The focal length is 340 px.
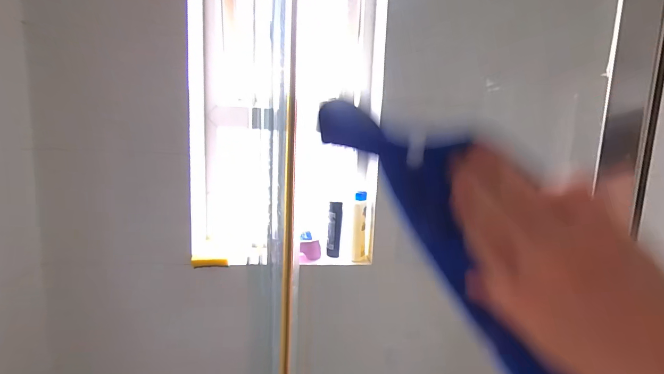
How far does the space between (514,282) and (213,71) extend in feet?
3.439

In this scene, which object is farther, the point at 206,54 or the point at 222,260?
the point at 206,54

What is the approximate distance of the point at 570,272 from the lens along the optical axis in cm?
16.5

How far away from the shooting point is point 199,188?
40.11 inches

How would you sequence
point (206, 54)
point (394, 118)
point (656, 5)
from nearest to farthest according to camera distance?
1. point (656, 5)
2. point (394, 118)
3. point (206, 54)

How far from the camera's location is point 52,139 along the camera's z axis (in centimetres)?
93.5

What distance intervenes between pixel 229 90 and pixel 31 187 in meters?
0.594

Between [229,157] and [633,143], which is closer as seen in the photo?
[633,143]

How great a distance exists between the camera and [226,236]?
1.120 metres

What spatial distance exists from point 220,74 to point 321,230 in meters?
0.573

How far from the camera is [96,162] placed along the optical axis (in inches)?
42.73

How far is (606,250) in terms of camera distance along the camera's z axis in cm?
15.9

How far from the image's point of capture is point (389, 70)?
0.897m

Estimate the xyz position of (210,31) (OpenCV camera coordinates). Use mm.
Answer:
(-367, -470, 1019)

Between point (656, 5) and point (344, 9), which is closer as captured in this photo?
point (656, 5)

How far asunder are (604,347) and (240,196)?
108.4 cm

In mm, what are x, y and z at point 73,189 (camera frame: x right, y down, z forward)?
(-782, 9, 1019)

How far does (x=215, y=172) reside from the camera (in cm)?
106.5

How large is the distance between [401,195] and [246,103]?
0.954m

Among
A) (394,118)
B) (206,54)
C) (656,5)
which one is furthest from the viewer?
(206,54)

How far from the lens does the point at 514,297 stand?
0.613 feet

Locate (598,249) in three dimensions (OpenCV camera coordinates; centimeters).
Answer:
(12.7, 3.0, 16.1)

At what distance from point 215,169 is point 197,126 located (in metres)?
0.144
